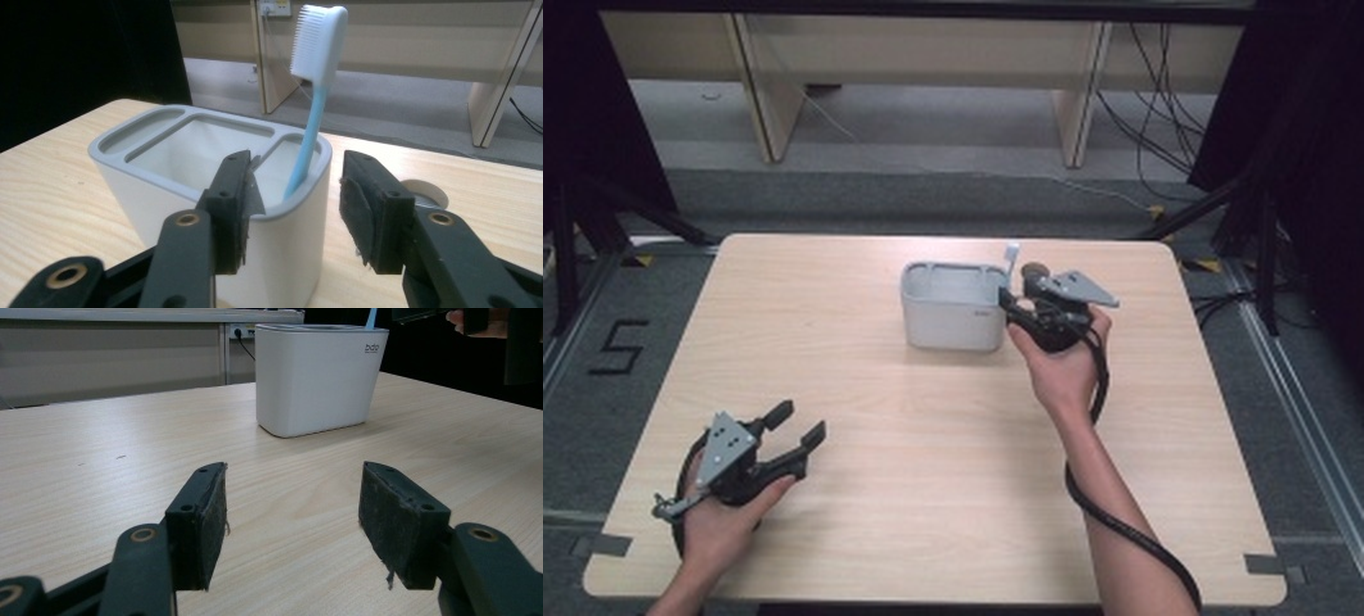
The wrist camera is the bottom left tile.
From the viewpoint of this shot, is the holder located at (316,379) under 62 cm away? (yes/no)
Yes.
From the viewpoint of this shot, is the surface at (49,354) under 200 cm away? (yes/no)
Yes.
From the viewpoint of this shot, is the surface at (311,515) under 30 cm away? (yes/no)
Yes.
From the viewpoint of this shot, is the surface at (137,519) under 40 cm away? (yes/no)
Yes.
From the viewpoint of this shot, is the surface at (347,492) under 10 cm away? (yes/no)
No.
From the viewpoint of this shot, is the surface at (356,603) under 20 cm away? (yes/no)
Yes.
